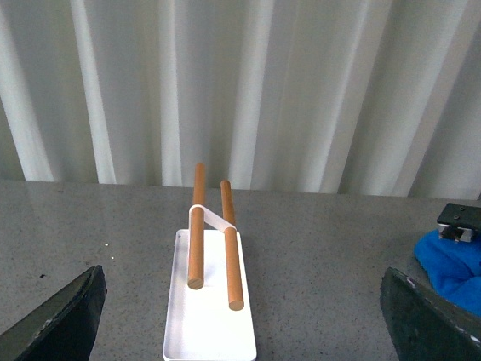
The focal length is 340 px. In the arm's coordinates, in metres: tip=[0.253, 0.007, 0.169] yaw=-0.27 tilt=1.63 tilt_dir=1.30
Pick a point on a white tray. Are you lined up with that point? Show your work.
White tray: at (205, 332)
Spot straight below the gripper: below the picture
Error right in the picture ~ -0.004 m
Error up in the picture ~ 0.217 m
Picture right, in the arm's axes = (cos(yaw), sin(yaw)) = (cos(-0.27), sin(-0.27)) = (0.964, -0.267)
Picture up, in the arm's axes = (-sin(yaw), cos(yaw)) = (0.267, 0.964)
Move = error right * picture right + error up * picture up = -0.004 * (0.964, -0.267) + 0.217 * (0.267, 0.964) = (0.054, 0.210) m
New position = tip + move = (0.253, 0.007) + (0.054, 0.210) = (0.307, 0.217) m
Distance to move = sqrt(0.054**2 + 0.210**2) = 0.217 m
Lined up (within 0.02 m)? 0.217 >= 0.02, so no
